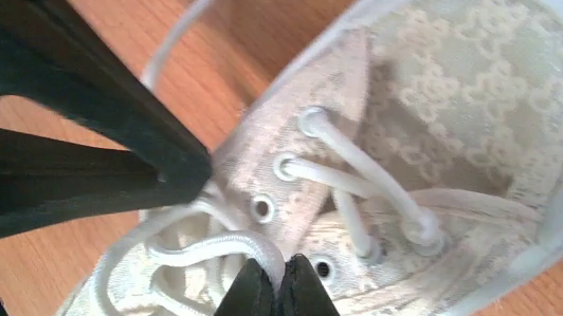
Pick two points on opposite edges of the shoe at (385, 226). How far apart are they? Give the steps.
Actual size ≈ 8.5 cm
Endpoints: (262, 97), (468, 314)
Size in pixels = sqrt((468 - 262)^2 + (314 - 97)^2) = 299 px
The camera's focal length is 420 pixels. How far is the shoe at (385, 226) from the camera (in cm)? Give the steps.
Distance = focal length * actual size / size in pixels = 420 * 8.5 / 299 = 11.9 cm
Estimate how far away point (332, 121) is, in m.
0.119
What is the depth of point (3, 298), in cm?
25.7
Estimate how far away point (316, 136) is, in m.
0.121
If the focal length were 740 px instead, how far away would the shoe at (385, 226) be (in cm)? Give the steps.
Distance = focal length * actual size / size in pixels = 740 * 8.5 / 299 = 21.0 cm
